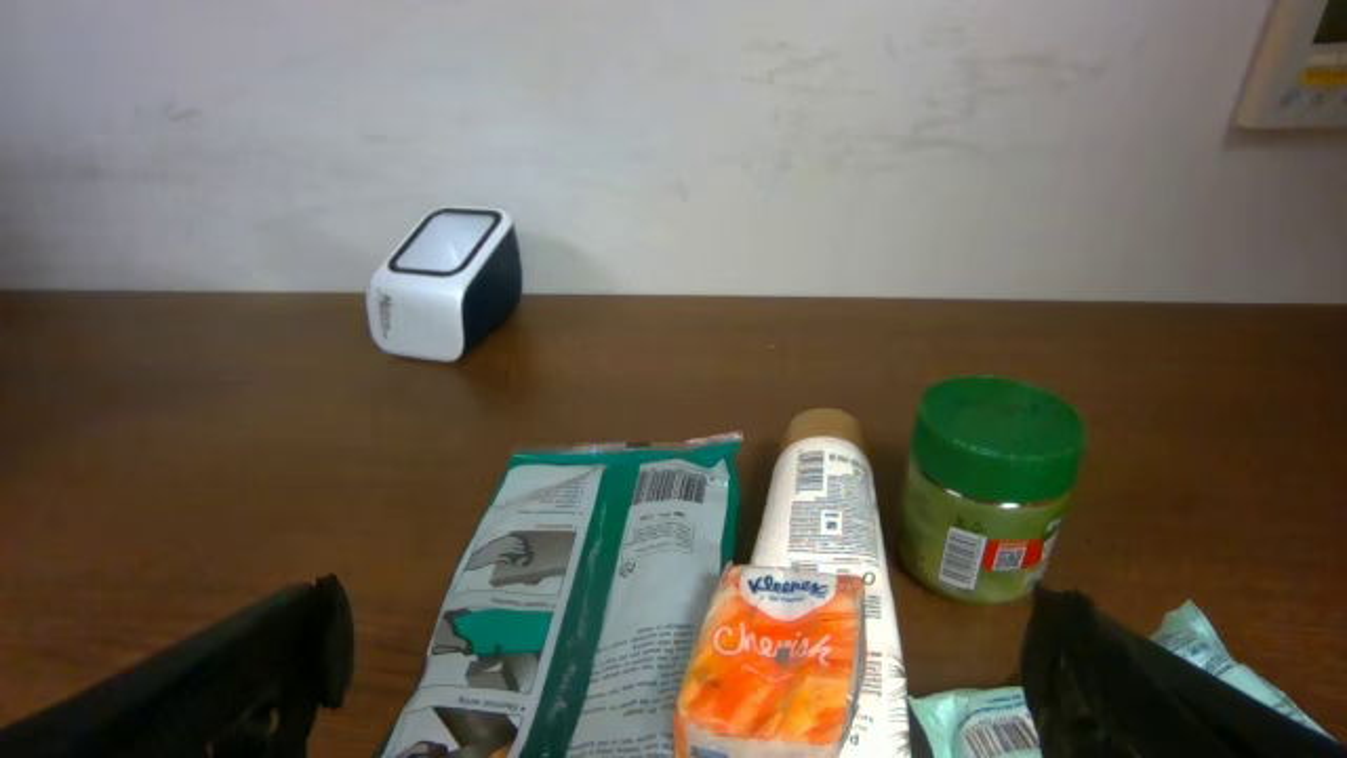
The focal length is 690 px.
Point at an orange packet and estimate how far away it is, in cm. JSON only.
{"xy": [779, 653], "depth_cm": 22.5}
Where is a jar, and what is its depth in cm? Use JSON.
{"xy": [998, 434], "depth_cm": 27.6}
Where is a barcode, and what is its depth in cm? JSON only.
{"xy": [964, 544], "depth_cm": 29.0}
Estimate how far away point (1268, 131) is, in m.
0.506
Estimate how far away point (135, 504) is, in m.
0.400
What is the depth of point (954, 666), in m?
0.281
